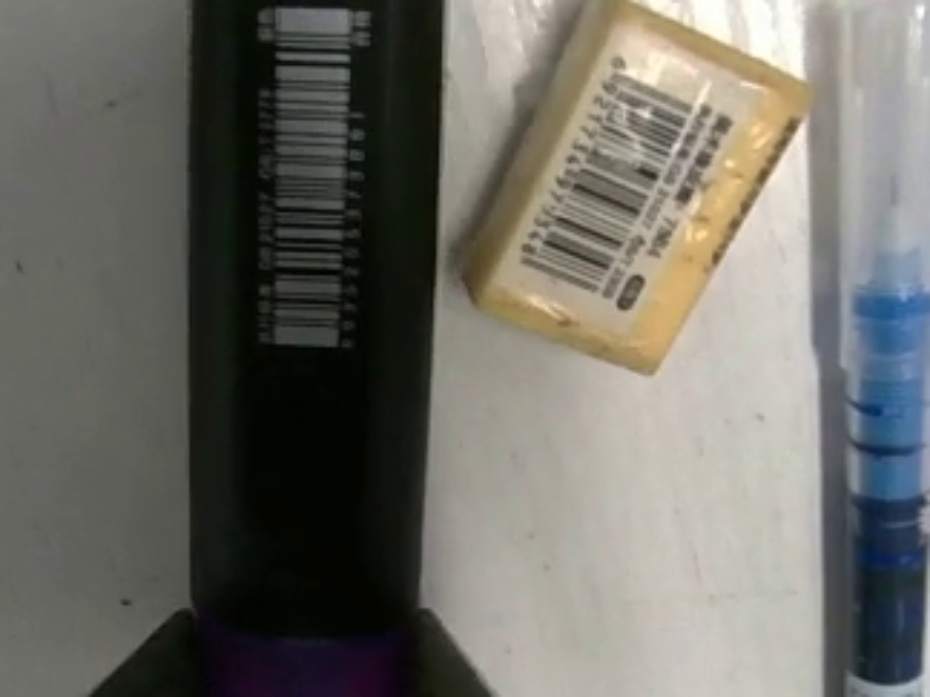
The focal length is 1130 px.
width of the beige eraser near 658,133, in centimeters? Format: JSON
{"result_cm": 2.3}
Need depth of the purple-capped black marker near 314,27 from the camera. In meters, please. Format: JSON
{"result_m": 0.103}
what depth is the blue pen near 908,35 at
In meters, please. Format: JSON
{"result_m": 0.114}
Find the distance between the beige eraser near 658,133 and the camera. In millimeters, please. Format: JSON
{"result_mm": 106}
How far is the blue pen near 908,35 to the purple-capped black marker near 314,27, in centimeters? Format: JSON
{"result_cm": 6.1}
